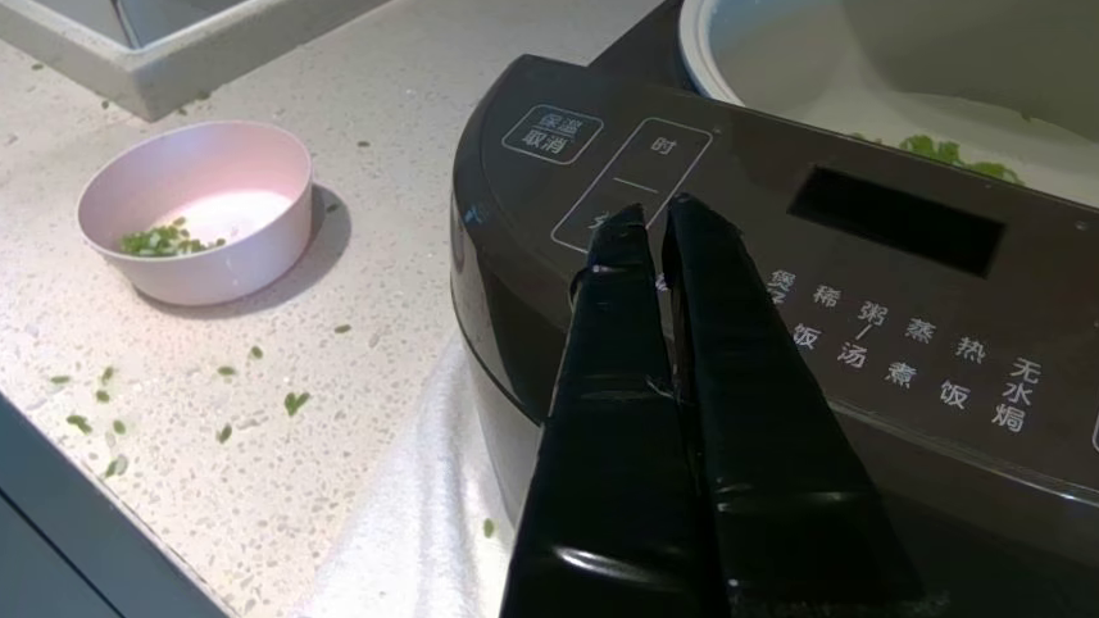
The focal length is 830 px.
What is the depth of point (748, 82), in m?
0.35
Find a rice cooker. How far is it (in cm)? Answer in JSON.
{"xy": [1043, 125], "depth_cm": 40.4}
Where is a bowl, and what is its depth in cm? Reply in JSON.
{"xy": [217, 173], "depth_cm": 48.7}
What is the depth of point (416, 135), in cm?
54.3
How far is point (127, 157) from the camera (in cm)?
45.6
